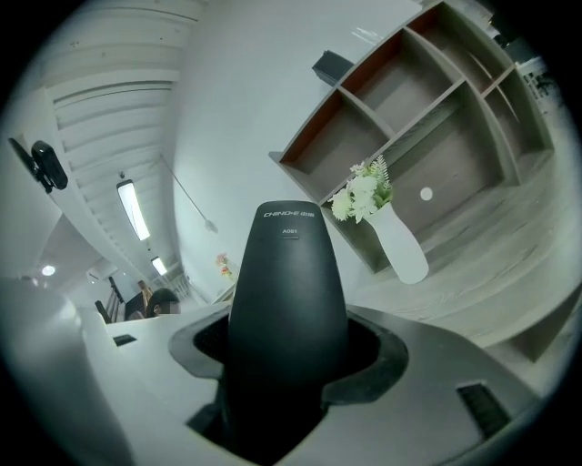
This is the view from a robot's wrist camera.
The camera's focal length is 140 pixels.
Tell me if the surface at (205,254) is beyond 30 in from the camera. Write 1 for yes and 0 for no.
1
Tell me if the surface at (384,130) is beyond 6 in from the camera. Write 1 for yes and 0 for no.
1
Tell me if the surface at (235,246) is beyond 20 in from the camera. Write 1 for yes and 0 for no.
1
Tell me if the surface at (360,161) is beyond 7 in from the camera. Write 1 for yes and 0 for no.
1
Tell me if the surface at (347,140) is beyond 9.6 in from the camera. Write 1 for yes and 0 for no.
1
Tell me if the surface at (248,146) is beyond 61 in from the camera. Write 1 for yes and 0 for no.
0
